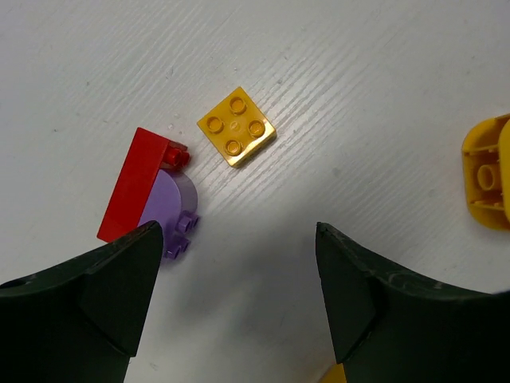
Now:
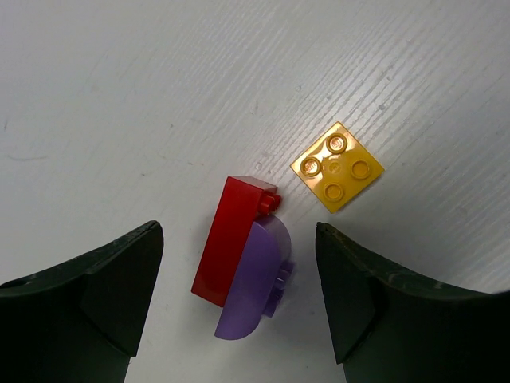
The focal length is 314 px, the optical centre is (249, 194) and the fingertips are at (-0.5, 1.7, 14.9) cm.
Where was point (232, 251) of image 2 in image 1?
[138, 197]
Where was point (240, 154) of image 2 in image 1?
[154, 114]
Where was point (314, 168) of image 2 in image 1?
[217, 126]
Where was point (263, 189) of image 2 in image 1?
[170, 140]
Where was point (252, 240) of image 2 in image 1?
[158, 188]
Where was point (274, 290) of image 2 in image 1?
[177, 237]
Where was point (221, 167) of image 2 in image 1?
[134, 125]
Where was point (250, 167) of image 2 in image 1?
[163, 127]
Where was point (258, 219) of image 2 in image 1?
[166, 170]
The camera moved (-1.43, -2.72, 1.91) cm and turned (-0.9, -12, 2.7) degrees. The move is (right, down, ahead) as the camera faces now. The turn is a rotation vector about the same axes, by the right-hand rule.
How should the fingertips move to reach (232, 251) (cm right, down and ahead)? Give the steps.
Same point in image 1: (138, 197)
Lens distortion: small
Corrected for the turn = (138, 197) rotated by (0.9, 12, -2.7) degrees = (208, 195)
Parallax in y = 195 - 251 = -56 px
Pixels from centre = 195 - 194 = 1 px
Depth = (focal length · move down - pixels from centre · move ahead) / parallax = (314 · (-2.72) - 1 · 1.91) / (-56) = (-854.08 - 1.91) / (-56) = -855.99 / (-56) = 15.3 cm
Right of the camera = (x - centre x) · depth / focal length = (232 - 249) · 15.3 / 314 = -0.8 cm
Down from the camera = (y - centre y) · depth / focal length = (251 - 194) · 15.3 / 314 = 2.8 cm
From the fingertips = (right, down, depth) - fingertips = (-0.8, 2.8, 15.3) - (-0.5, 1.7, 14.9) = (-0.3, 1.1, 0.4) cm
If I closed now, would that point be between the fingertips? yes
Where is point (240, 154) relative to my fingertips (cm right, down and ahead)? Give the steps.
Same point in image 1: (154, 114)
Lens distortion: small
Corrected for the turn = (154, 114) rotated by (0.9, 12, -2.7) degrees = (219, 115)
Parallax in y = 115 - 154 = -39 px
Pixels from centre = 115 - 194 = -79 px
Depth = (focal length · move down - pixels from centre · move ahead) / parallax = (314 · (-2.72) - (-79) · 1.91) / (-39) = (-854.08 - (-150.89)) / (-39) = -703.19 / (-39) = 18.0 cm
Right of the camera = (x - centre x) · depth / focal length = (240 - 249) · 18.0 / 314 = -0.5 cm
Down from the camera = (y - centre y) · depth / focal length = (154 - 194) · 18.0 / 314 = -2.3 cm
From the fingertips = (right, down, depth) - fingertips = (-0.5, -2.3, 18.0) - (-0.5, 1.7, 14.9) = (0.0, -4.0, 3.1) cm
If I closed now, would that point be between the fingertips? no
